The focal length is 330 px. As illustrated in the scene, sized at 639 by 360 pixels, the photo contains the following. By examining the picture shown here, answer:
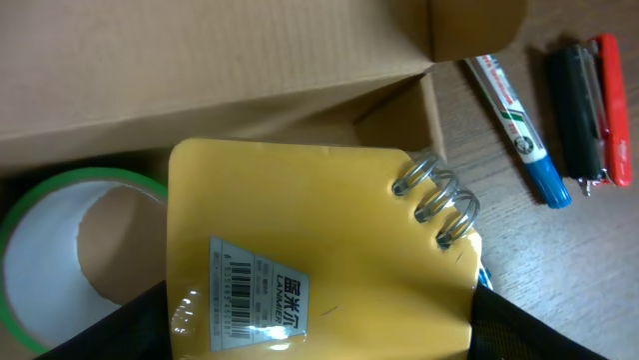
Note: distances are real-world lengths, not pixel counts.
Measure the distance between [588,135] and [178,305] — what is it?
0.26 metres

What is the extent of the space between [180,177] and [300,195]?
3.0 centimetres

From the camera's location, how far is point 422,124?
117 millimetres

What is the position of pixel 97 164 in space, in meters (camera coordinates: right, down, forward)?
(-0.114, -0.008, 0.164)

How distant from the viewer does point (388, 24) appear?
10.9cm

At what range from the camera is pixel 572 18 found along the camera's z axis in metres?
0.23

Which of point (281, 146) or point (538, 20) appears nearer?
point (281, 146)

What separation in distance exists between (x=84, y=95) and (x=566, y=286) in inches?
12.00

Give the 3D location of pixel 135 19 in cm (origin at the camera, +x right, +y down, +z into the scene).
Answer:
(-5.4, -4.7, 9.3)

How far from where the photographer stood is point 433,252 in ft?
0.26

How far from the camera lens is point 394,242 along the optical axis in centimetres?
7.9

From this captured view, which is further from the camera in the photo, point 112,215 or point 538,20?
point 538,20

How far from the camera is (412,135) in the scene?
4.99 inches

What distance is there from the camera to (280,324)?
3.23 inches

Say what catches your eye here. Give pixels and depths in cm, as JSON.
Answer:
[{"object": "green tape roll", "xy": [41, 204], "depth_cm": 14.7}, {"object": "yellow spiral notebook", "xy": [319, 249], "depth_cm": 7.9}]

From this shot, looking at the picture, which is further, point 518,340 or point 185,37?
point 185,37

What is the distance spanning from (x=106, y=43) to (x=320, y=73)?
65 millimetres

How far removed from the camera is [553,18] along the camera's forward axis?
0.754ft
